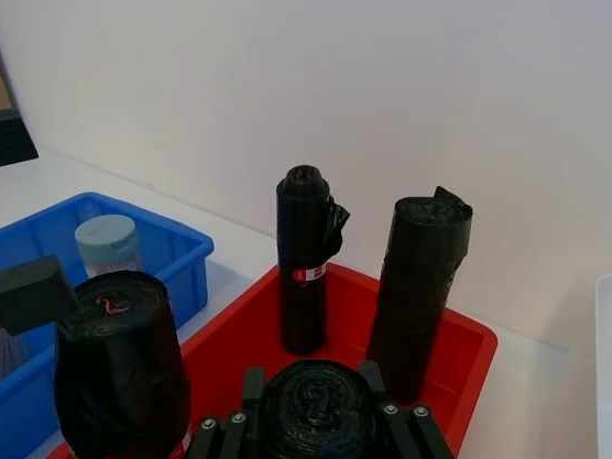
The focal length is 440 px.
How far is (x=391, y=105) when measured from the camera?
37.5 cm

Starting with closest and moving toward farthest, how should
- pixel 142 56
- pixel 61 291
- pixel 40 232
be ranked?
pixel 61 291 → pixel 40 232 → pixel 142 56

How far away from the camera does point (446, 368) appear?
329mm

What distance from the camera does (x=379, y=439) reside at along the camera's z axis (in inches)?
5.11

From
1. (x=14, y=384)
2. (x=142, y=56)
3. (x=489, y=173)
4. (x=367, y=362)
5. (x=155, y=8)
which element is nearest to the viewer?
(x=367, y=362)

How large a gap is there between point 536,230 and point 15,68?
751 mm

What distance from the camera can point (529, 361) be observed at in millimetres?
379

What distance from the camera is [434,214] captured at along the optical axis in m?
0.26

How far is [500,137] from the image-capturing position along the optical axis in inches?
13.37

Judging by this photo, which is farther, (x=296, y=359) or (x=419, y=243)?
(x=296, y=359)

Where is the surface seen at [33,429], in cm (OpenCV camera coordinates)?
(-18.2, 13.4, 28.2)

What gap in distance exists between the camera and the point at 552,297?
376mm

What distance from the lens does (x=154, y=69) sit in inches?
19.93

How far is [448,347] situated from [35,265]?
28.6cm

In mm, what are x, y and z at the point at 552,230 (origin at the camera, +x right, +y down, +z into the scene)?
(199, 1, 351)

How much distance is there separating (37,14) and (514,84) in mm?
598

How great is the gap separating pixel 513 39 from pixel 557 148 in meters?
0.09

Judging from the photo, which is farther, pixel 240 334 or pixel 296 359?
pixel 296 359

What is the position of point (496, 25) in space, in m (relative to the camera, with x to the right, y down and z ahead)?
(0.134, -0.144, 0.308)

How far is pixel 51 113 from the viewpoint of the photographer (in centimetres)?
66.7

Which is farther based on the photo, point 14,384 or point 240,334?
point 240,334

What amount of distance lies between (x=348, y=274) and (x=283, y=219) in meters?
0.08

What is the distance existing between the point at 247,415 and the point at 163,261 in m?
0.32
